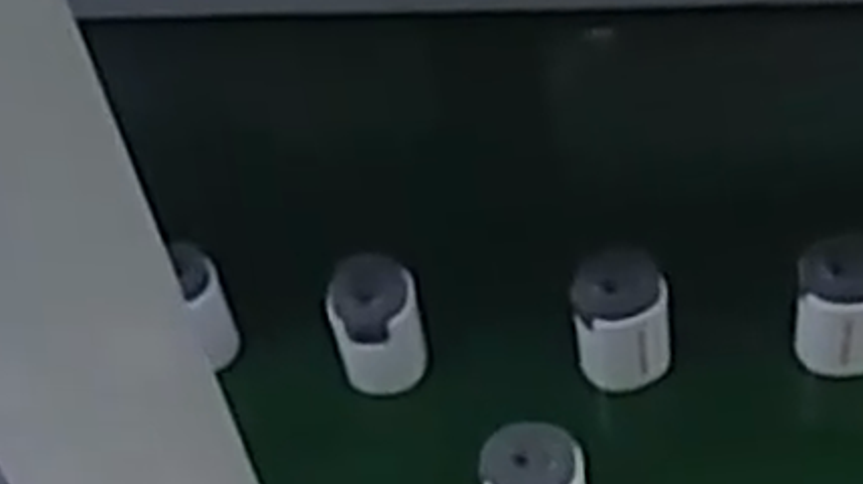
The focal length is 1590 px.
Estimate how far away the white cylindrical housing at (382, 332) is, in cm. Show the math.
Opposite edges: (360, 253), (388, 396)
Actual size ≈ 4.9 cm
Size in the image = √((388 − 360)² + (396 − 253)²) = 146 px
Depth = focal length × actual size / size in the image = 1590 × 4.9 / 146 = 53.4 cm
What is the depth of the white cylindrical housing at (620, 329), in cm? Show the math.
Opposite edges: (620, 247), (620, 393)
Actual size ≈ 4.9 cm
Size in the image = 393 − 247 = 146 px
Depth = focal length × actual size / size in the image = 1590 × 4.9 / 146 = 53.4 cm
